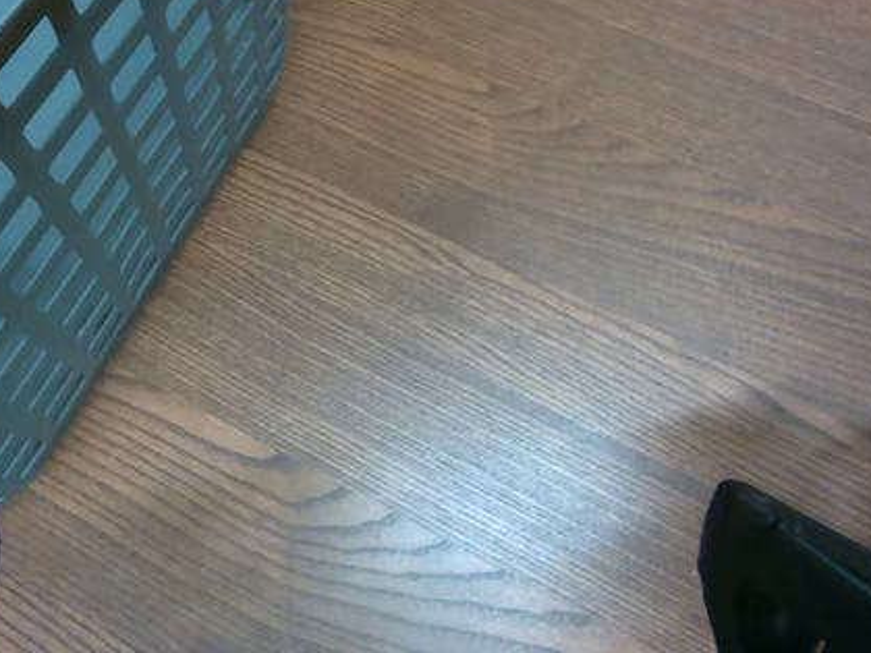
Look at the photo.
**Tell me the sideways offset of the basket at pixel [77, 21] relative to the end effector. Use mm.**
75 millimetres left.

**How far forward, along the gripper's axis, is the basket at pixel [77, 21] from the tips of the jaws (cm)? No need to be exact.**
14 centimetres.

